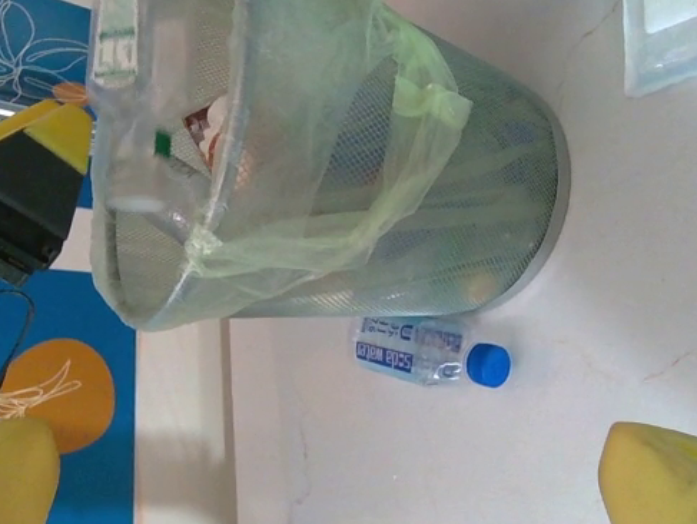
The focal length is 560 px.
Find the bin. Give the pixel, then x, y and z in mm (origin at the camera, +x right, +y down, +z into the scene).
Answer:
(438, 161), at (52, -58, 326)

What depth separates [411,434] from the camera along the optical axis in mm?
539

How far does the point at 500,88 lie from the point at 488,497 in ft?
1.047

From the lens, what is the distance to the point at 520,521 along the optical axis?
43.4 cm

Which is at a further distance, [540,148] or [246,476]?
[246,476]

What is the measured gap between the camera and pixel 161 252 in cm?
43.6

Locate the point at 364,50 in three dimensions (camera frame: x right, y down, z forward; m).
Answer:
(0.008, -0.111, 0.294)

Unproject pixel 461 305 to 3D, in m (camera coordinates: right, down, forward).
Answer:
(0.088, 0.034, 0.445)

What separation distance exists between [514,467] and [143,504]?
0.591m

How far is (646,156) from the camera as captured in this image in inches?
15.13

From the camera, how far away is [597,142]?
1.359 feet

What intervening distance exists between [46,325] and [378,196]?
683mm

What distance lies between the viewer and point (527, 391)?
44.2 centimetres

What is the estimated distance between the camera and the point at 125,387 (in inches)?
33.10

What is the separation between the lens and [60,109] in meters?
0.286

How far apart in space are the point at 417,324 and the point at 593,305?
0.443 ft

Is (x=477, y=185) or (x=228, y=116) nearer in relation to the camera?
(x=228, y=116)

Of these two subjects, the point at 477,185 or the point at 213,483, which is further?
the point at 213,483
